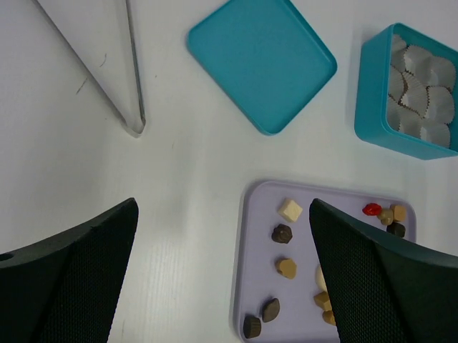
Q1. Does the dark brown oval chocolate at (282,235) appear on the right-hand side relative to the gripper?
A1. Yes

Q2. After a 12cm push forward along its pointing axis, is the end effector still shy of the dark brown oval chocolate at (282,235)?
A2. No

